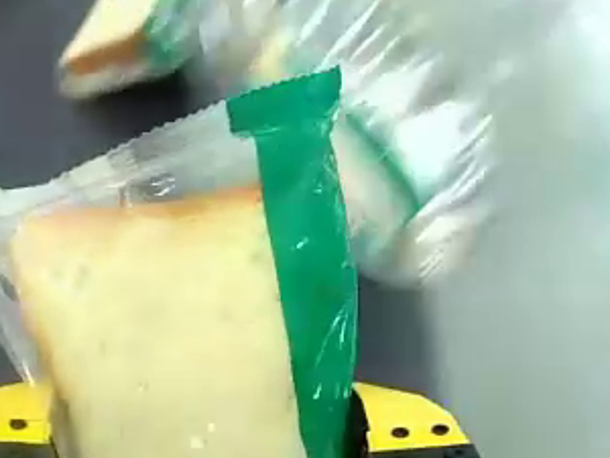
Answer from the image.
What's the straight distance from the surface at (x=198, y=365) over to the held bread at (x=167, y=395)? Answer in a sentence.
Answer:
I'd say 0.4 in.
Is the surface at (x=322, y=322) nearer to the camera than the surface at (x=350, y=139), or the other way round? Answer in a sentence.
Answer:
The surface at (x=322, y=322) is in front.
